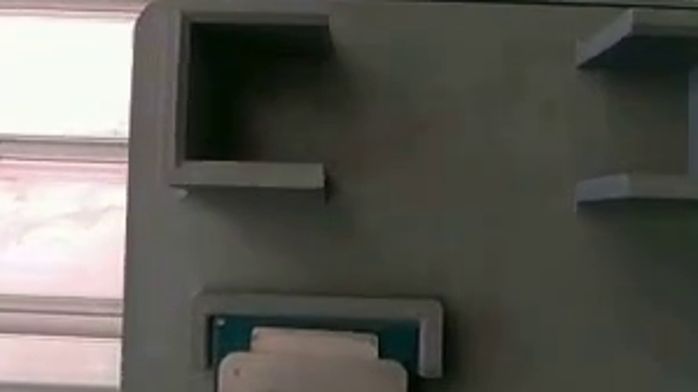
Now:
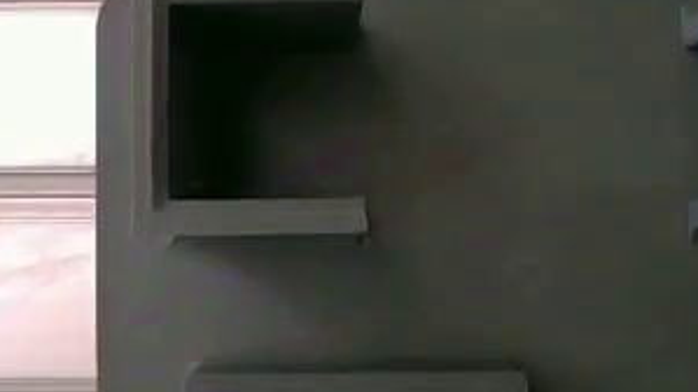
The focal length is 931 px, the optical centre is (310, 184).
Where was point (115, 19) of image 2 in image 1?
[148, 29]
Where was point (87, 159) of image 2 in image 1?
[122, 133]
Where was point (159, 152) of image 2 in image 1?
[181, 126]
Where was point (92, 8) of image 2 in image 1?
[131, 18]
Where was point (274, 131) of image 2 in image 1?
[264, 117]
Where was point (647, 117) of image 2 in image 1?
[546, 118]
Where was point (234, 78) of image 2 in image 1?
[236, 76]
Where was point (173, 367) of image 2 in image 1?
[182, 291]
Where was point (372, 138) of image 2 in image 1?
[338, 125]
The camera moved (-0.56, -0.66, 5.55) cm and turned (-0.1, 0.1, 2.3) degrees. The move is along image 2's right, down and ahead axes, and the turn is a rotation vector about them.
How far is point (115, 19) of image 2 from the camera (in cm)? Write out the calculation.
Match in image 1: (148, 29)
Lens distortion: small
With the camera's turn undone = (148, 29) rotated by (0.1, -0.1, -2.3) degrees = (140, 34)
Disparity in x = 140 - 115 = 25 px
Pixels from centre = 140 - 310 = -170 px
Depth = (focal length * move right - pixels from centre * move ahead) / disparity = (931 * (-0.56) - (-170) * 5.55) / 25 = (-521.36 - (-943.5)) / 25 = 422.14 / 25 = 16.9 cm
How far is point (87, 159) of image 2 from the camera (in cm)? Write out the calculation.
Match in image 1: (122, 133)
Lens distortion: small
With the camera's turn undone = (122, 133) rotated by (0.1, -0.1, -2.3) degrees = (118, 139)
Disparity in x = 118 - 87 = 31 px
Pixels from centre = 118 - 310 = -192 px
Depth = (focal length * move right - pixels from centre * move ahead) / disparity = (931 * (-0.56) - (-192) * 5.55) / 31 = (-521.36 - (-1065.6)) / 31 = 544.24 / 31 = 17.6 cm
